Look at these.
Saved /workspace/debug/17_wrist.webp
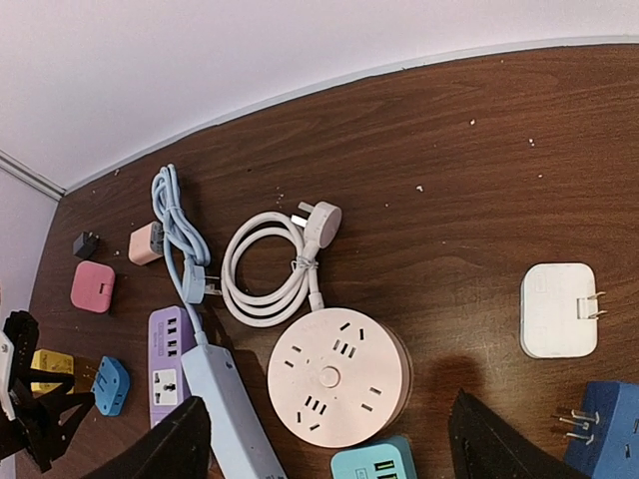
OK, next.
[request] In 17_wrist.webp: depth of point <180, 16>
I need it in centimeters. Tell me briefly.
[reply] Its depth is about 30.5 cm.
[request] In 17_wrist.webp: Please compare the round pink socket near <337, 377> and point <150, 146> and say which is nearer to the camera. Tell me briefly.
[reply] It looks like the round pink socket near <337, 377> is nearer.
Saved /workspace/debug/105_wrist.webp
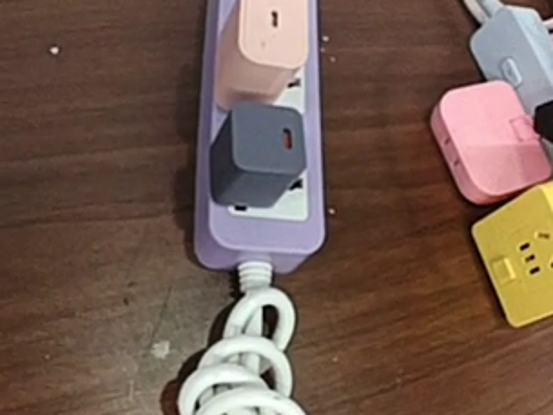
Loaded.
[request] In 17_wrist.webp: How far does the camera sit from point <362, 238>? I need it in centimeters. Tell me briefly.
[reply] Looks like 28.4 cm.
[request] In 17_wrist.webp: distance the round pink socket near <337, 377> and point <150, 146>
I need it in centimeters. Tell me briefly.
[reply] Best guess: 48.9 cm.
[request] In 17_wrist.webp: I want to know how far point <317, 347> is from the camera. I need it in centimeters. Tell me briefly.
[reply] I'd estimate 23.2 cm.
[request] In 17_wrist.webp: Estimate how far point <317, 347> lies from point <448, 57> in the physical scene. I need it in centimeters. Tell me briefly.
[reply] approx 33.0 cm
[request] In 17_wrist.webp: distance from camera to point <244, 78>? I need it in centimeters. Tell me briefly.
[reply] Somewhere near 39.6 cm.
